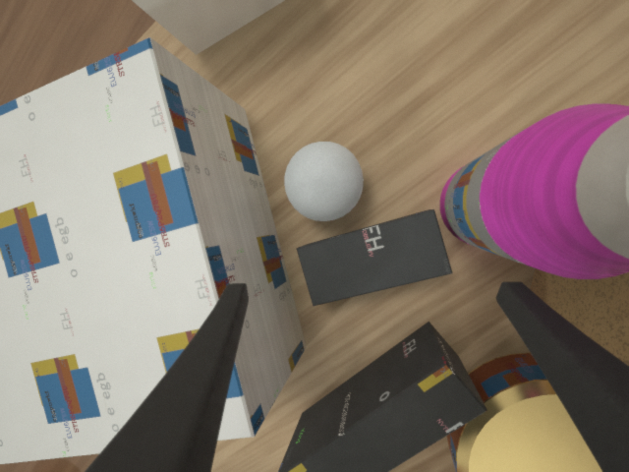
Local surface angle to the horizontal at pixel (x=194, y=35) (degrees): 90
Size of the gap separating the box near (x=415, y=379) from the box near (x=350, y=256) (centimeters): 2.7
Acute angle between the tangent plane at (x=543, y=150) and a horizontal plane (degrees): 68
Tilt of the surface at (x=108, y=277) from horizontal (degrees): 0
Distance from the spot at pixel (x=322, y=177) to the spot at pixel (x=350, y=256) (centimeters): 4.2
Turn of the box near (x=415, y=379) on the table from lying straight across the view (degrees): 41
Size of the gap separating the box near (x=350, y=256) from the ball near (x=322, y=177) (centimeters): 0.9
